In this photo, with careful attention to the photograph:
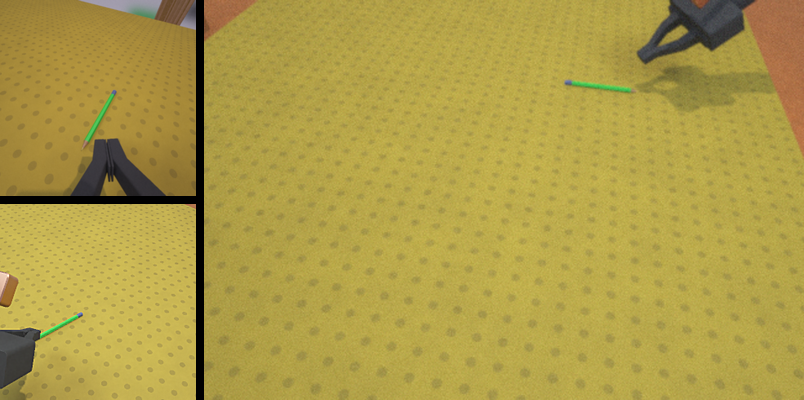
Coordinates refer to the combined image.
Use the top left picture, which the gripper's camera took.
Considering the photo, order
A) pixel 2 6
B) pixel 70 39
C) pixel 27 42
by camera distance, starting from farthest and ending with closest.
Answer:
pixel 2 6 > pixel 70 39 > pixel 27 42

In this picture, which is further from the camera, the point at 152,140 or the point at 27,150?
the point at 152,140

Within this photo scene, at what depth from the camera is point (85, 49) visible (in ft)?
1.033

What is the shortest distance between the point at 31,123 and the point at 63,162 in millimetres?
76

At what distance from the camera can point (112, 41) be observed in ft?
1.202

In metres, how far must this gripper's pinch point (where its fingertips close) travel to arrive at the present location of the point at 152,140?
0.097

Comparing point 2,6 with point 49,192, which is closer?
point 49,192

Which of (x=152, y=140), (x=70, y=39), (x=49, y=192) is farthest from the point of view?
(x=70, y=39)

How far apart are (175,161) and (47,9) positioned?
0.739 meters

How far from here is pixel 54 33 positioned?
1.201ft

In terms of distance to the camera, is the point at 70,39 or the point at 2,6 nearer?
the point at 70,39

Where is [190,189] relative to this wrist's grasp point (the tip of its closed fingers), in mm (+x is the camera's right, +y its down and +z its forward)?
(103, 64, 26)

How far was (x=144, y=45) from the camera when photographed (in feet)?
1.226

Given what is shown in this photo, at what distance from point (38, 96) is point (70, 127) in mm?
86

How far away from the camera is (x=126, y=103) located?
0.668ft

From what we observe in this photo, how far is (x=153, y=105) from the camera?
0.677 feet

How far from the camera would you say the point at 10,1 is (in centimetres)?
55.3

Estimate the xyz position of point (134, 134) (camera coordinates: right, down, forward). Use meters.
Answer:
(0.057, 0.057, 0.166)

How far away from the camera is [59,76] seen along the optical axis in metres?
0.232

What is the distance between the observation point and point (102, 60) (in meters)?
0.289

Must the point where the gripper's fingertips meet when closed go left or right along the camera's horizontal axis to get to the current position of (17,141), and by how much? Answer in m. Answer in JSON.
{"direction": "left", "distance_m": 0.116}

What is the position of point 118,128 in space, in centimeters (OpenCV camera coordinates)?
(3.3, 4.8, 17.0)

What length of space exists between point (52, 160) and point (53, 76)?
16.1cm

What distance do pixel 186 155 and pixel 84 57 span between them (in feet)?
0.938

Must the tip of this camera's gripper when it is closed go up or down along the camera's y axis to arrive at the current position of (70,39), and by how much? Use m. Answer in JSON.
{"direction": "up", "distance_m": 0.236}

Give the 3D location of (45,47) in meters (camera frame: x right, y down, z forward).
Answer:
(-0.146, -0.140, 0.300)

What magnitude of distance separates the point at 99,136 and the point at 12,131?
12.4 cm
